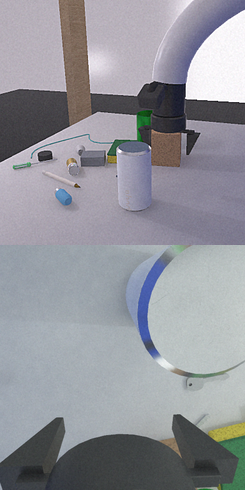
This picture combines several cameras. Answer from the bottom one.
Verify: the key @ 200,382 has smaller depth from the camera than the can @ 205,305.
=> no
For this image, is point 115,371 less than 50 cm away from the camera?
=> yes
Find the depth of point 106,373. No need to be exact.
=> 23 cm
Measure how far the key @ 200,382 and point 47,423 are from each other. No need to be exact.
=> 19 cm
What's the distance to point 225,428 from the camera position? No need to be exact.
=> 26 cm
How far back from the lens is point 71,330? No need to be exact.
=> 21 cm
